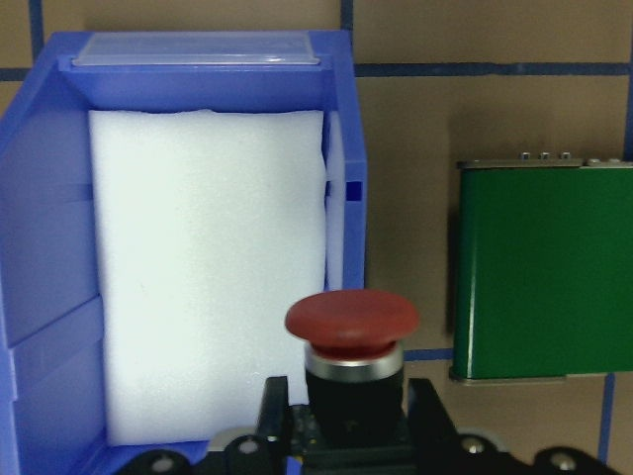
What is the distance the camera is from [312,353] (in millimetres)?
130

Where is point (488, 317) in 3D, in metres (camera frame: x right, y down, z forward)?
(0.120, 0.055, 0.327)

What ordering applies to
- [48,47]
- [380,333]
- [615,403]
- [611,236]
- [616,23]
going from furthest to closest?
[615,403], [616,23], [611,236], [48,47], [380,333]

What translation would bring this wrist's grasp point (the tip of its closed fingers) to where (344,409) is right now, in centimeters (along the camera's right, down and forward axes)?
(-0.5, -1.1, -3.4)

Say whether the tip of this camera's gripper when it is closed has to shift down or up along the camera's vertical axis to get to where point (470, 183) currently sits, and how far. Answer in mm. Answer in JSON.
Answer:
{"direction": "up", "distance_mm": 96}

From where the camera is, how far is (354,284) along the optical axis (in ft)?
0.808

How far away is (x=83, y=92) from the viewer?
313mm

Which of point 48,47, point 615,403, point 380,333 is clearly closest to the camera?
point 380,333

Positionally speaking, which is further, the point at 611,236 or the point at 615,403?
the point at 615,403

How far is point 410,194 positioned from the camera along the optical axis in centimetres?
38.1

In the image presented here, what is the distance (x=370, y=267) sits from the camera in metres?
0.387

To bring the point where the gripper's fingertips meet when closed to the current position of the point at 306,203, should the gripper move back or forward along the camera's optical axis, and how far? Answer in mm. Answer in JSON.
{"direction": "forward", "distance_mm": 185}

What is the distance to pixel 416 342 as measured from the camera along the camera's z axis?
400mm

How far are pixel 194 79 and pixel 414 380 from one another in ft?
0.800

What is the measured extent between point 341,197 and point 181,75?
14.0cm

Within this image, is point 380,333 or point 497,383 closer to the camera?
point 380,333

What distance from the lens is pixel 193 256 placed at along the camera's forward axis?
347 mm

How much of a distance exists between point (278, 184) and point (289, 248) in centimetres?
4.9

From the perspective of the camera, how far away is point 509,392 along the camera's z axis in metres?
0.412

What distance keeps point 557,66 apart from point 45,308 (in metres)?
0.416

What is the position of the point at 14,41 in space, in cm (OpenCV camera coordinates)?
(-23.4, -15.2, 35.0)

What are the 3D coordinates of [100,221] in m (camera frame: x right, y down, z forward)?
(-0.162, -0.014, 0.340)

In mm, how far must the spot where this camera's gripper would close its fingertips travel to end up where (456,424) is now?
298

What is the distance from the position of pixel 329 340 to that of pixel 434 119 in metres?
0.296

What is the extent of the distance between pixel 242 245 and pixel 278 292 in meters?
0.045

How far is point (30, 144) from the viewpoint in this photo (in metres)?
0.264

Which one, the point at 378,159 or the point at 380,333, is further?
the point at 378,159
